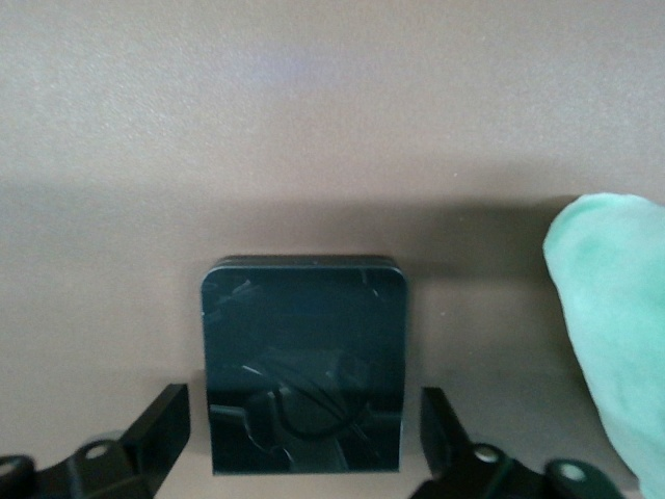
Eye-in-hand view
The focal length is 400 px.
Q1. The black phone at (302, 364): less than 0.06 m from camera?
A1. Nope

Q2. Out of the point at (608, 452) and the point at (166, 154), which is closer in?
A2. Depth-wise, of the point at (608, 452) and the point at (166, 154), the nearer is the point at (166, 154).

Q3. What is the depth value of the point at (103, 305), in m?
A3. The camera sees the point at (103, 305) at a depth of 0.152 m.

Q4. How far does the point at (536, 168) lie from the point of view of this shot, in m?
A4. The distance from the camera to the point at (536, 168) is 0.148 m.

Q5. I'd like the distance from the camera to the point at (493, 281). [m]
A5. From where the picture was taken, the point at (493, 281) is about 0.156 m away.

